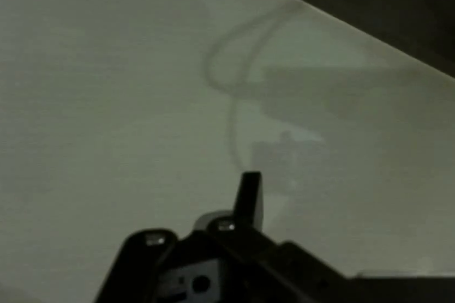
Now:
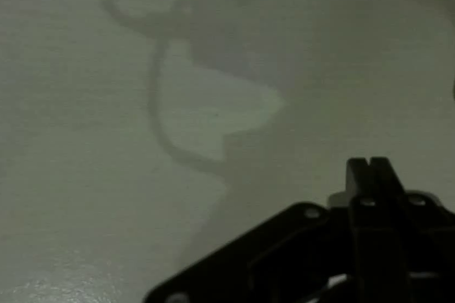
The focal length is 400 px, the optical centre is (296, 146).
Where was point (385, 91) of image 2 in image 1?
[446, 173]
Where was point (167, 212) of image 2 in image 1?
hidden
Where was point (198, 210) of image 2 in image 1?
hidden
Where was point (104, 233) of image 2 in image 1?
hidden
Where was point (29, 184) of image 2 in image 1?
hidden
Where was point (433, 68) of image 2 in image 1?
out of view
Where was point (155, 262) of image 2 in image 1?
hidden
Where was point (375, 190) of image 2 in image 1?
on the gripper
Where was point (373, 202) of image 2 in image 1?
on the gripper
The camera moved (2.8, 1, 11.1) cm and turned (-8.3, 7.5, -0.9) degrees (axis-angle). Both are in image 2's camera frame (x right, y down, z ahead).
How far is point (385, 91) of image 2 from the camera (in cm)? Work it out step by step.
In image 1: (446, 173)
Lens distortion: small
With the camera's turn undone = (446, 173) rotated by (8.3, -7.5, 0.9) degrees = (389, 117)
Disparity in y = 117 − 91 = 26 px
Pixels from centre = 117 − 146 = -29 px
Depth = (focal length × move down − pixels from centre × move ahead) ÷ disparity = (400 × 1 − (-29) × 11.1) ÷ 26 = (400 − (-321.9)) ÷ 26 = 721.9 ÷ 26 = 27.8 cm
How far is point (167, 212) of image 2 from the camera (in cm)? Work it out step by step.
In image 1: hidden, so can't triangulate
Estimated depth ≈ 24.3 cm
